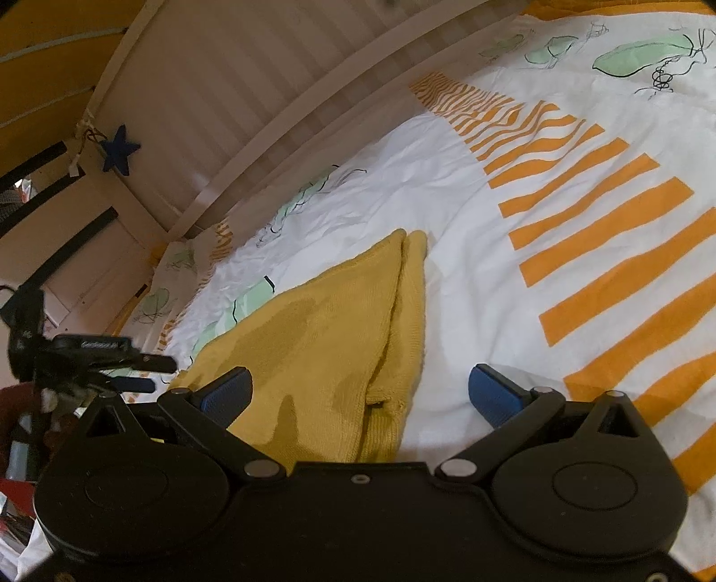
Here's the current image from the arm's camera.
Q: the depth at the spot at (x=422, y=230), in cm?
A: Approx. 23.5 centimetres.
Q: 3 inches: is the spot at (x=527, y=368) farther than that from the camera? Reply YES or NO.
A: YES.
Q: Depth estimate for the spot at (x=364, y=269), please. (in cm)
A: Approx. 22.4 centimetres.
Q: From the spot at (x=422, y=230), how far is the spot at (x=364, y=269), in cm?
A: Approx. 5.2 centimetres.
